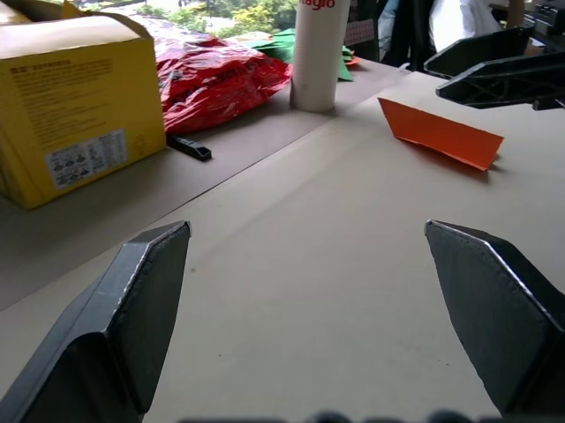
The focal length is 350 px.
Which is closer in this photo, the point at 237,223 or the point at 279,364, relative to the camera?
the point at 279,364

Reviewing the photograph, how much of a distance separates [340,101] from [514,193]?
27.1 centimetres

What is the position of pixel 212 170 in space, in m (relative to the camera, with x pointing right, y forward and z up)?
(-0.069, 0.344, 0.040)

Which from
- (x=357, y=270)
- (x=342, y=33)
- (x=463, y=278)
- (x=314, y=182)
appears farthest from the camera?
(x=342, y=33)

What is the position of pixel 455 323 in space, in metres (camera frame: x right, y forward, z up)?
(0.043, 0.086, -0.028)

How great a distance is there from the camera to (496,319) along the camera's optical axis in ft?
0.233

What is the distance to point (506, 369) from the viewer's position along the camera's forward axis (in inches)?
2.69

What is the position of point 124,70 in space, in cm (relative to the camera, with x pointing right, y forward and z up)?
(-13.2, 28.7, 11.7)

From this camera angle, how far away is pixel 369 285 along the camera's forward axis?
0.780 feet

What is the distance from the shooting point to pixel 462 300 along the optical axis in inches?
3.28

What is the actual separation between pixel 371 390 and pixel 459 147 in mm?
284

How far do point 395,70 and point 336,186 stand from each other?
444 mm

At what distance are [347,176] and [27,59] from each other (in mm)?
271

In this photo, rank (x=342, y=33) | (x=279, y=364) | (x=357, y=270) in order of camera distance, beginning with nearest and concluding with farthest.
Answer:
1. (x=279, y=364)
2. (x=357, y=270)
3. (x=342, y=33)

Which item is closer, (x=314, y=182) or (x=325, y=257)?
(x=325, y=257)

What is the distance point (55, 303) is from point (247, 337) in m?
0.120

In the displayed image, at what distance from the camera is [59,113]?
259 mm

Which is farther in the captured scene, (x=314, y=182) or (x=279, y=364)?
(x=314, y=182)

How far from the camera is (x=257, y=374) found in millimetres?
183

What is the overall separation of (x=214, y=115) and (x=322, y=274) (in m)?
0.247

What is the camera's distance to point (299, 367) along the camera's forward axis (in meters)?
0.188

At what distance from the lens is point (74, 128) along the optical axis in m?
0.273

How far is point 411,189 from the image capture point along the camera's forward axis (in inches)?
13.18
